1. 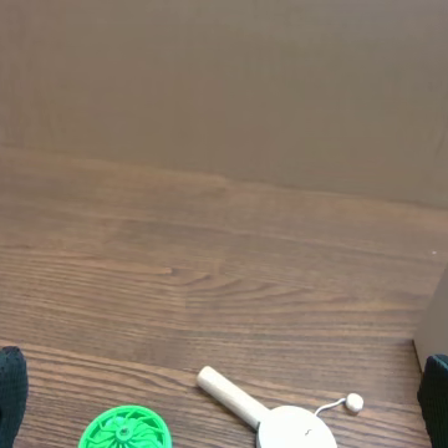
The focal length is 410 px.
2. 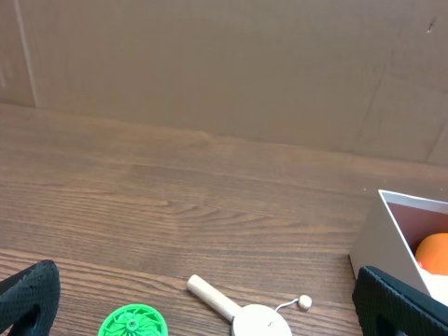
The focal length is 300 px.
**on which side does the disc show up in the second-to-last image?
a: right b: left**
b

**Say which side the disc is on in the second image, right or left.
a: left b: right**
a

